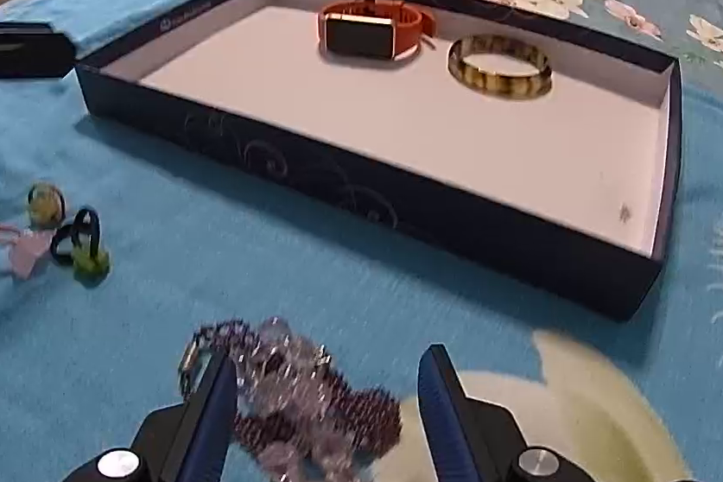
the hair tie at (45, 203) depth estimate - 21.4 centimeters
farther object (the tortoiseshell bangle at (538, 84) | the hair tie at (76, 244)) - the tortoiseshell bangle
